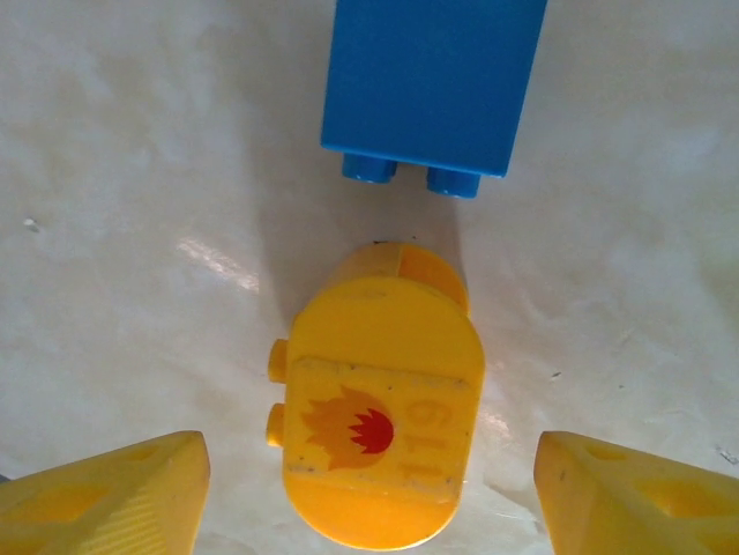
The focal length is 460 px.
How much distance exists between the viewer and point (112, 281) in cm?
12.4

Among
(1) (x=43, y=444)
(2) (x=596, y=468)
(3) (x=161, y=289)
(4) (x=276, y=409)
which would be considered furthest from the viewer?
(1) (x=43, y=444)

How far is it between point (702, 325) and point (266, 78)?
0.120 metres

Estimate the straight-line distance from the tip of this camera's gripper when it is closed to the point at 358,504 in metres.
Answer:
0.012

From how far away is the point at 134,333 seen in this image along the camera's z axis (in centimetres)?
12.8

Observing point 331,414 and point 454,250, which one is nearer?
point 331,414

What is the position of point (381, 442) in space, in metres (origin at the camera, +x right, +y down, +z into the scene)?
(0.002, 0.032, 0.091)

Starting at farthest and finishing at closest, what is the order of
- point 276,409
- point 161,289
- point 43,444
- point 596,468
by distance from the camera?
point 43,444 > point 161,289 > point 276,409 > point 596,468

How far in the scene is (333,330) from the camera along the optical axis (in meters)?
0.086

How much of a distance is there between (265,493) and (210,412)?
0.031 metres

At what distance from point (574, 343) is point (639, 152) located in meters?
0.047

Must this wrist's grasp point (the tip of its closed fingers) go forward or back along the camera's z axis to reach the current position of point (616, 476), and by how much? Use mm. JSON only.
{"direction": "back", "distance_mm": 23}

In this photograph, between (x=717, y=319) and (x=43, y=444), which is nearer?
(x=717, y=319)

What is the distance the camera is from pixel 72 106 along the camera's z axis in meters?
0.111

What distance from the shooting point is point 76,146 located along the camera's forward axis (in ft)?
0.373

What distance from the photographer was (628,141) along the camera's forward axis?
0.099 m

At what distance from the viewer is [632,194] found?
102 mm

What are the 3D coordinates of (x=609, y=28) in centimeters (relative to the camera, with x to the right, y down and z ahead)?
(5.0, -5.3, 9.4)

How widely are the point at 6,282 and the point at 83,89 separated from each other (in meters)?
0.061

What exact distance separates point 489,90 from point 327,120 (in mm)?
26

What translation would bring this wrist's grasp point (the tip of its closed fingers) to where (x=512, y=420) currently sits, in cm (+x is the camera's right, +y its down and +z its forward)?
(3.8, 0.2, 2.9)

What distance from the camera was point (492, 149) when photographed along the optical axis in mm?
74

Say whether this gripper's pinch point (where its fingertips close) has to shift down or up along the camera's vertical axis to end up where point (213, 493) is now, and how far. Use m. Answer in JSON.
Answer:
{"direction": "down", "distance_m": 0.031}

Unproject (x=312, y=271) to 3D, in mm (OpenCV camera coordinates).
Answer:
(-15, -3, 116)

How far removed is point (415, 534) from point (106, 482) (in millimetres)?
62

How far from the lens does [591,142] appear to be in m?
0.100
